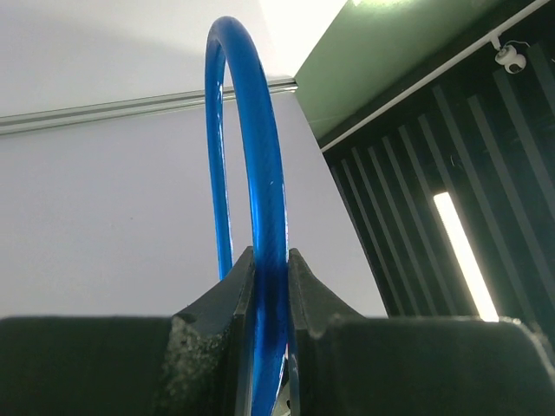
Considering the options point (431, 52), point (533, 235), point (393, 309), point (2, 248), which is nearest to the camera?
point (2, 248)

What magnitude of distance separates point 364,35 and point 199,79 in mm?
1094

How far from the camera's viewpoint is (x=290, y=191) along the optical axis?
927 mm

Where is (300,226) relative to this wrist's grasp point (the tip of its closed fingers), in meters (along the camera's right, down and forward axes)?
(0.059, 0.020, 0.767)

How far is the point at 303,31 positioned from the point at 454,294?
1974mm

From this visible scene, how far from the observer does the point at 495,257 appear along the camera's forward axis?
6.072 ft

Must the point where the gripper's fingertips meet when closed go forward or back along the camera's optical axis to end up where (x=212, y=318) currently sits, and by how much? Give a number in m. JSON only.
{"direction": "back", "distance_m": 0.075}

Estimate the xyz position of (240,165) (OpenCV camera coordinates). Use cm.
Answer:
(-10.4, -12.2, 88.5)

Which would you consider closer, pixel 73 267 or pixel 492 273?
pixel 73 267

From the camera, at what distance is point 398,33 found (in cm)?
163.7

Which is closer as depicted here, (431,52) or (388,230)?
(431,52)

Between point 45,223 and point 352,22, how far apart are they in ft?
4.709

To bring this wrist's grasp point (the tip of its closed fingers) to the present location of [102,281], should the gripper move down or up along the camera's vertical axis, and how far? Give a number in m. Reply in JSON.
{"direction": "down", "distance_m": 0.126}

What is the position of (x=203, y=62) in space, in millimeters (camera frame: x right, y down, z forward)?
(-179, -349, 780)

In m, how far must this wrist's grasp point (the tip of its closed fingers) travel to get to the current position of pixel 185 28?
0.645

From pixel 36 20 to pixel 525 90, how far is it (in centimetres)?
177.6

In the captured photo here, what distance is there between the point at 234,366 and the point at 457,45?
2.071 metres

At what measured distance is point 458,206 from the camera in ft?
6.410

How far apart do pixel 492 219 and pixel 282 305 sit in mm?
2019

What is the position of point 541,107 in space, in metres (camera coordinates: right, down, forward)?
(1.139, -0.460, 1.449)

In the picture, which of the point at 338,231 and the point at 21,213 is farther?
the point at 338,231

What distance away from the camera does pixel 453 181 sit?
1927 millimetres

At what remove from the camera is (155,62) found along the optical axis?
708mm

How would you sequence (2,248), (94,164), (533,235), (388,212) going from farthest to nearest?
(388,212), (533,235), (94,164), (2,248)

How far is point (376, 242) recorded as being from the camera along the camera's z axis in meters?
2.664

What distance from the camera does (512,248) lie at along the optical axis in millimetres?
1747

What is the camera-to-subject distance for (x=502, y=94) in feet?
5.136
